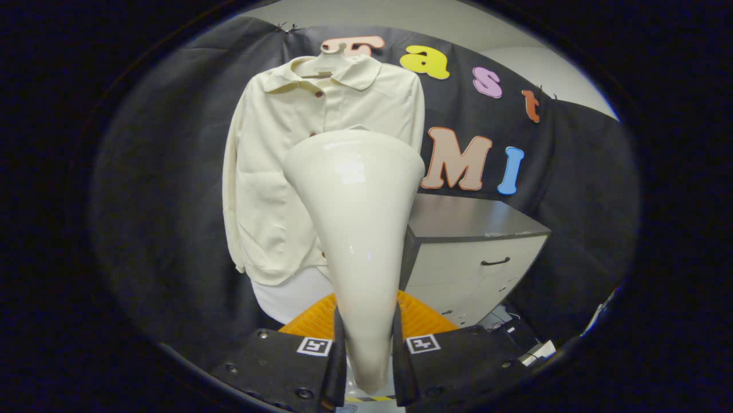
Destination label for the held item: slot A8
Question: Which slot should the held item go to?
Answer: The held item should go to slot A8.

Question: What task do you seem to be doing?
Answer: I seem to be holding a glossy white flared object up in front of a hanging garment, possibly to treat the fabric.

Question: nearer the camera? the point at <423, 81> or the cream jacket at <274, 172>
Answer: The cream jacket at <274, 172>

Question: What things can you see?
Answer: I can see a glossy white flared object, a cream garment on a hanger, a white cabinet with a dark top, colourful letters, a black backdrop and gripper parts with square printed markers.

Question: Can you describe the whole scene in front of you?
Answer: A glossy white flared object is held upright between the gripper's jaws, in front of a cream button-up garment on a hanger. Behind it is a black cloth backdrop with large colourful letters, and a white cabinet with a dark top stands to the right.

